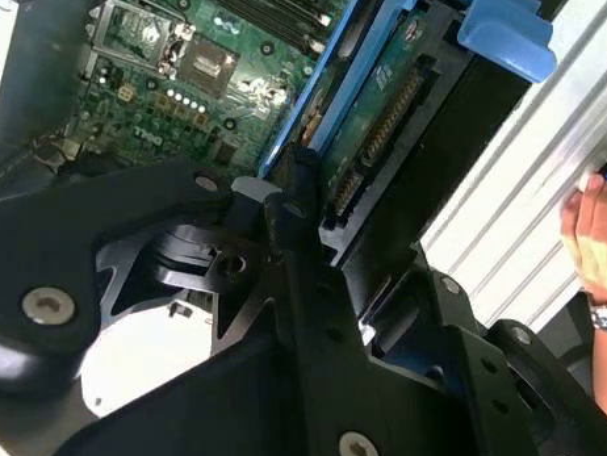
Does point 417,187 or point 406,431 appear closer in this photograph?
point 406,431

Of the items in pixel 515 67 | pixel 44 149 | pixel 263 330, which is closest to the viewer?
pixel 263 330

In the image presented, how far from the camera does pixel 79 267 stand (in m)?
0.07

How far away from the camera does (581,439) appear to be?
0.312ft

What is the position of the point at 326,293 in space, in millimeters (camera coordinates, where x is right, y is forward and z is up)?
(4, 90, -11)

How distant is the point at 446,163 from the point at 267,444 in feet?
0.26

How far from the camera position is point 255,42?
0.43 meters

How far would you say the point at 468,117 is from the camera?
0.377 feet

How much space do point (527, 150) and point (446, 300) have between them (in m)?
0.42

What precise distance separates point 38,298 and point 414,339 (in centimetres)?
7.8

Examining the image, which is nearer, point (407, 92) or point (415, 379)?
point (415, 379)

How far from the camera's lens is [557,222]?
20.67 inches

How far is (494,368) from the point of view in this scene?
0.304 feet

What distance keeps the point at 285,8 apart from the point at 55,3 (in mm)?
164

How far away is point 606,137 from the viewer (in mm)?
478

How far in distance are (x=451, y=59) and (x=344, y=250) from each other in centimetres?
5.1

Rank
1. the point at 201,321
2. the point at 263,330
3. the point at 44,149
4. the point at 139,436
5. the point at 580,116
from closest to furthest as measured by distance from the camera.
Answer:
1. the point at 139,436
2. the point at 263,330
3. the point at 201,321
4. the point at 44,149
5. the point at 580,116

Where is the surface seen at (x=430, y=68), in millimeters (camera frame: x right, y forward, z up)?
(28, 113, 35)

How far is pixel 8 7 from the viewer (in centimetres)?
29.1

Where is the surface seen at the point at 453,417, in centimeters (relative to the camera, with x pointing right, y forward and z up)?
(2.5, 8.5, -3.1)

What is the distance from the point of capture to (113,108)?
0.46 metres

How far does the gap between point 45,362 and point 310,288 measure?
0.04 meters
